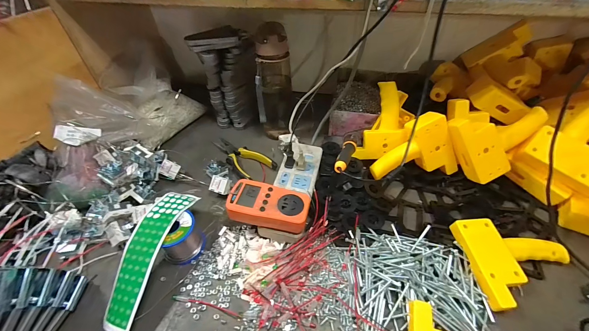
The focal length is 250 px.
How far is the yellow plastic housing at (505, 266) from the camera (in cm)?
38.0
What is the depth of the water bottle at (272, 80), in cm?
55.7
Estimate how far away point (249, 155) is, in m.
0.561
